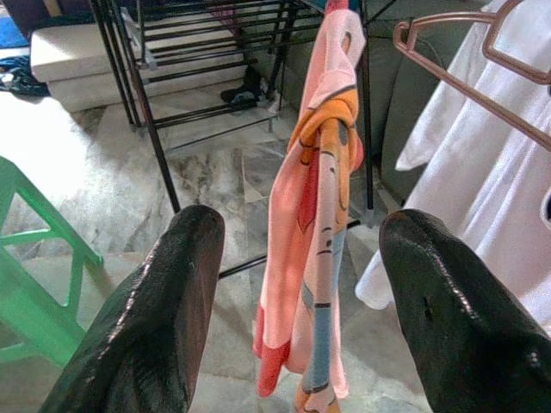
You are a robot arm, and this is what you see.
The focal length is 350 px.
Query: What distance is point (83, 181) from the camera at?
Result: It's about 115.3 cm away.
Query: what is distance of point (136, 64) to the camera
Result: That's 68.4 cm.
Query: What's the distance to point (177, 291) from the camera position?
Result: Somewhere near 6.3 cm.
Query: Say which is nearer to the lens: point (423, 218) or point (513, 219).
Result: Point (423, 218) is the nearer one.
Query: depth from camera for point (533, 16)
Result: The depth is 41.9 cm.
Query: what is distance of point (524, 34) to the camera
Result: Point (524, 34) sits about 43.1 cm away.
